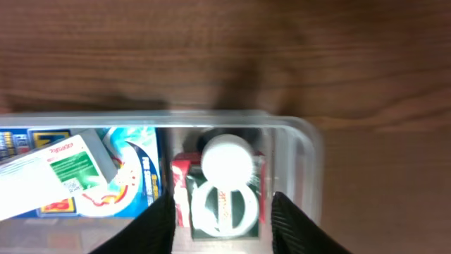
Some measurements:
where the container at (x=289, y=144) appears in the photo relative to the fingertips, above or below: above
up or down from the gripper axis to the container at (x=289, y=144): down
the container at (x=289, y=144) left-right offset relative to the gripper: right by 7.1cm
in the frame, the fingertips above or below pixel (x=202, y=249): above
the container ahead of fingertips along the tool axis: 14.7cm
